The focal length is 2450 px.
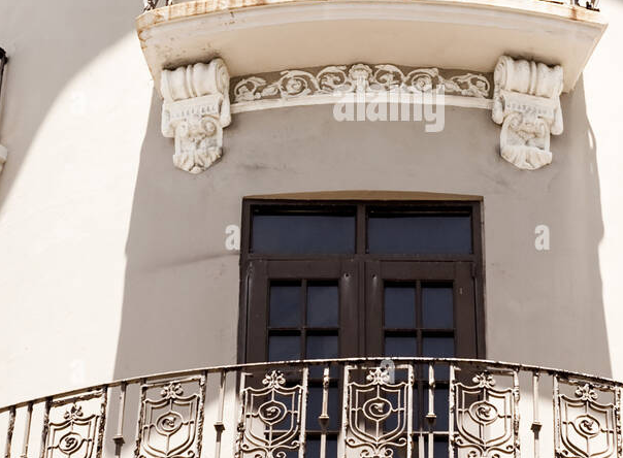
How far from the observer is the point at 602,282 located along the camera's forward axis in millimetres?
15873

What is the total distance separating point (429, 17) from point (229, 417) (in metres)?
3.31

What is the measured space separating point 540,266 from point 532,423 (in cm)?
172

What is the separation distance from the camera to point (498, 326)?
50.9 feet

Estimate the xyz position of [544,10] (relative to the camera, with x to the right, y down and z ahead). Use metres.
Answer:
(1.56, -1.47, 16.37)

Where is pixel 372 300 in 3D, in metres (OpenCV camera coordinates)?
(0.39, 0.46, 15.61)

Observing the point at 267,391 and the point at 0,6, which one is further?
the point at 0,6

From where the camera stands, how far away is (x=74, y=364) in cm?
1568

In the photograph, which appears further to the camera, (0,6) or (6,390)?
(0,6)

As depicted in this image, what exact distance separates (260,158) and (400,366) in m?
2.45

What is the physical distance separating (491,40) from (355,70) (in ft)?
3.11

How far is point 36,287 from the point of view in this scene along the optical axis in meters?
16.3

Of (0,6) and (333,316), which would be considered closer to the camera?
(333,316)

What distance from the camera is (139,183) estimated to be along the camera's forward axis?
16.5 m

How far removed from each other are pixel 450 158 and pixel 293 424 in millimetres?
2777

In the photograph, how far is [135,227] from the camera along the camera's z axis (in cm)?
1630

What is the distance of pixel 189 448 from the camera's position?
47.1 feet

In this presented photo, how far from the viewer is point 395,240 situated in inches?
632

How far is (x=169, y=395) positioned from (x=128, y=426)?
1.19ft

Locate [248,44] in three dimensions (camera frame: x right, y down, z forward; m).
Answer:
(-0.43, -1.25, 16.57)

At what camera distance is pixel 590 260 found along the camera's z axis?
16.0 metres
